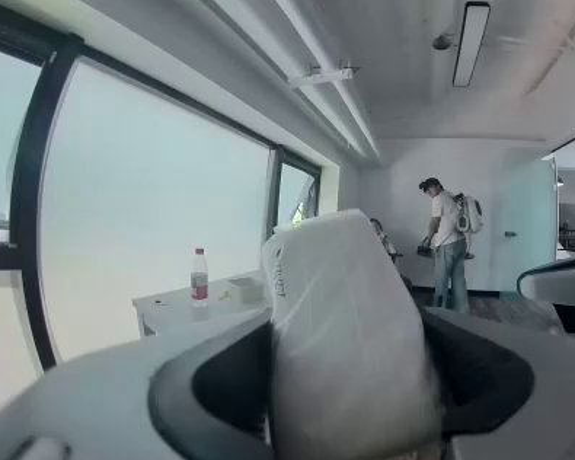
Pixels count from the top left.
How far away does point (550, 220) sit from the point where this was shot in meters?
1.75
Looking at this photo, what's the depth of point (536, 182) in meters?
1.87
Range to point (485, 265) in meters?
2.36
How much distance lies between point (514, 155) and point (550, 220), point to point in meters?
1.19
Going by depth from the camera, is point (489, 117) the nearer one relative to point (245, 108)? Return a boolean.
false
I want to know how far point (405, 156) is from the camera. [meters]
3.03
